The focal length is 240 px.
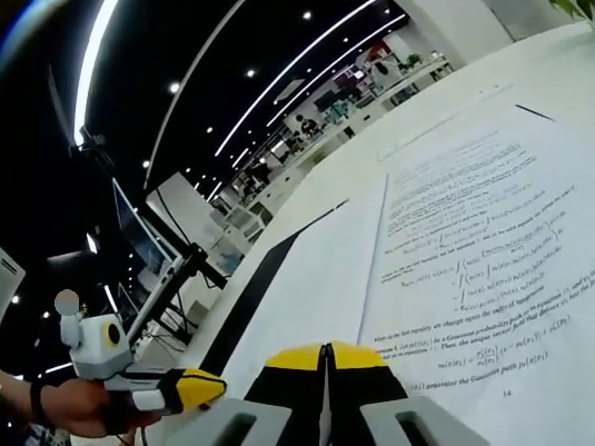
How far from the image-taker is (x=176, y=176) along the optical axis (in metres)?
4.758

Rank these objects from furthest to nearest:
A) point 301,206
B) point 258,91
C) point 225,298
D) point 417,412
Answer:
point 258,91 > point 301,206 > point 225,298 > point 417,412

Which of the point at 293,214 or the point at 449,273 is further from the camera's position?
the point at 293,214

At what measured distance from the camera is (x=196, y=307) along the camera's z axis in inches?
67.33

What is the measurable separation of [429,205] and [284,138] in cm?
585.2

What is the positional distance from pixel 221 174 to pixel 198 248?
532.9 centimetres

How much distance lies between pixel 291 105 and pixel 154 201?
162.64 inches

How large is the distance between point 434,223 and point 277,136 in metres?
5.953

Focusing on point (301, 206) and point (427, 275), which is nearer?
point (427, 275)

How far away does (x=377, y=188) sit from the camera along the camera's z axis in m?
0.276

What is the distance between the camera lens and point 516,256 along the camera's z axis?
0.071 meters

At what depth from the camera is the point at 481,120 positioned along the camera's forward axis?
207mm

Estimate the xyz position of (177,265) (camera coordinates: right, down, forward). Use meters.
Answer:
(-0.256, 0.083, 0.446)

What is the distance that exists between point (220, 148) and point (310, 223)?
569.1 cm

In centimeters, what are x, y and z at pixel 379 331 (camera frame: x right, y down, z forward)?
(4.3, 5.7, 10.8)

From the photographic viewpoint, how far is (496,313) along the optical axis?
2.49 inches

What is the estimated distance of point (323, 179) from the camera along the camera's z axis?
0.658m

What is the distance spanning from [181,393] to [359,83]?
526.8 cm

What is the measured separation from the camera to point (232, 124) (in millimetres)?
5123

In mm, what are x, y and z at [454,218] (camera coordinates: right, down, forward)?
(100, -5, 127)

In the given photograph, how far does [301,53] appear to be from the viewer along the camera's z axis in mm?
4118

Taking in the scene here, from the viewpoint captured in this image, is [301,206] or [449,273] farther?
[301,206]

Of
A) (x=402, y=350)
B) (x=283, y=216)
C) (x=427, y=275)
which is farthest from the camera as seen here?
(x=283, y=216)
